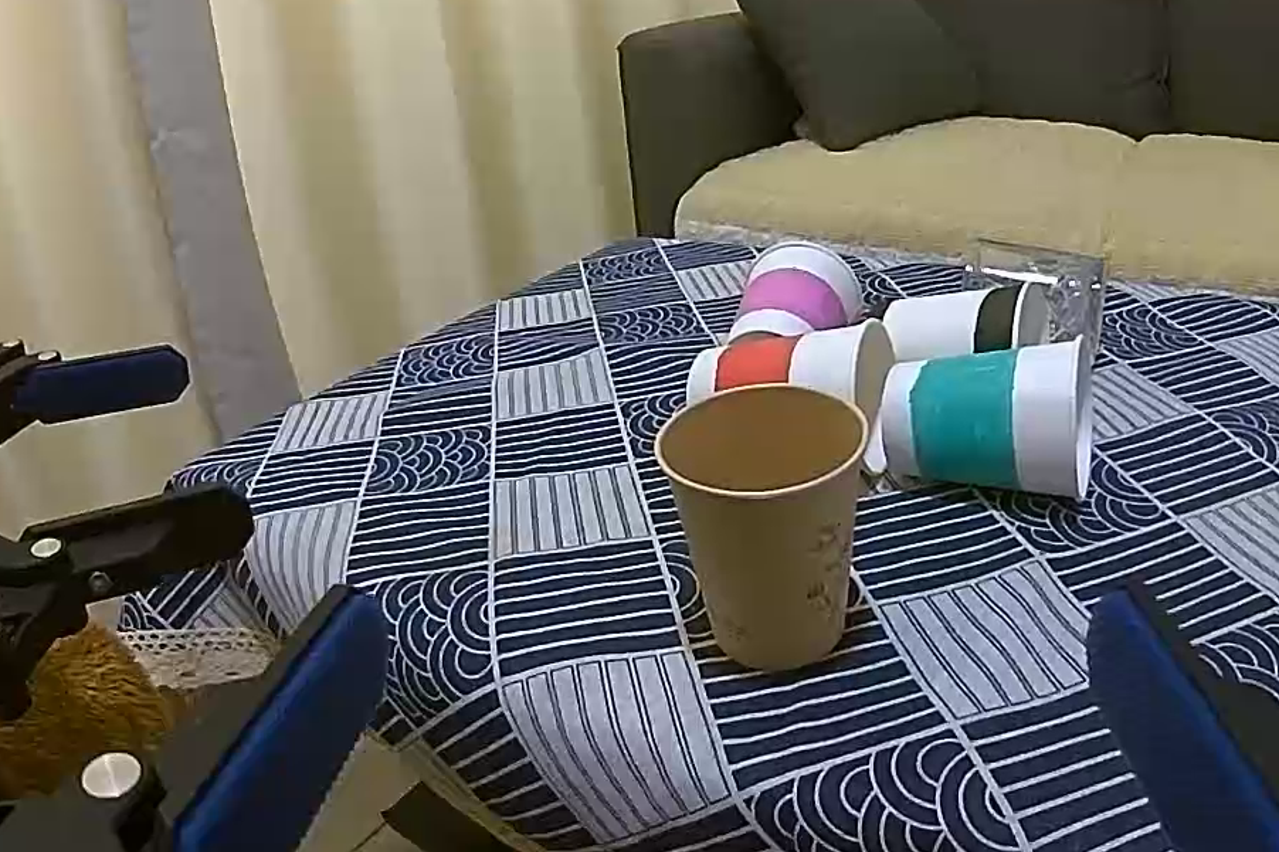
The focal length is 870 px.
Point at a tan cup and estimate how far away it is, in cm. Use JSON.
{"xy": [759, 467], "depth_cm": 31.8}
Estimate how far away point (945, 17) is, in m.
1.355
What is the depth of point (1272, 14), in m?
1.091
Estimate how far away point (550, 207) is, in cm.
139.7
